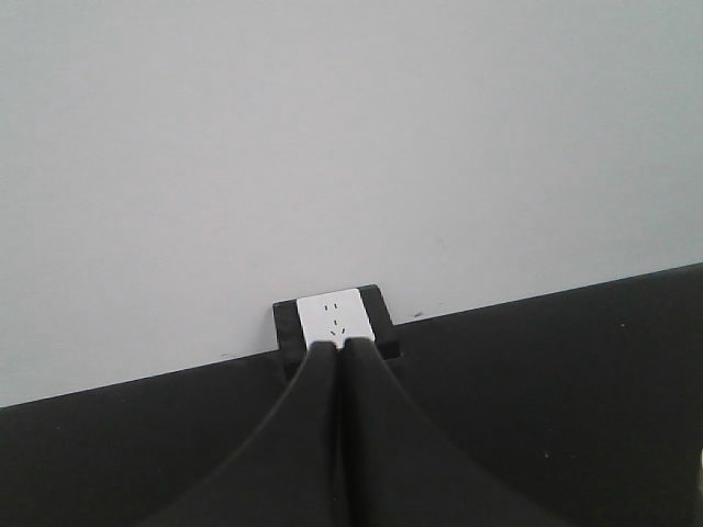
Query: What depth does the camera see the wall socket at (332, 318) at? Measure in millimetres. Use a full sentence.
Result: The wall socket at (332, 318) appears at a camera distance of 694 millimetres.
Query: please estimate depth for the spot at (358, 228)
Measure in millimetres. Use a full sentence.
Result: Relative to the camera, the spot at (358, 228) sits at a depth of 727 millimetres.
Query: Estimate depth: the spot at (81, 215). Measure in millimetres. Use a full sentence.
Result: Measured from the camera, the spot at (81, 215) is 648 millimetres away.
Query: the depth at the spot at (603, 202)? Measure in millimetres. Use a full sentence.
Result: Relative to the camera, the spot at (603, 202) sits at a depth of 796 millimetres.
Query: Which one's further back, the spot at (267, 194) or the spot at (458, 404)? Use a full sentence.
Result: Ranking the spot at (267, 194) and the spot at (458, 404) by depth, the farther comes out as the spot at (267, 194).
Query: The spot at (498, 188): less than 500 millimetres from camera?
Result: no
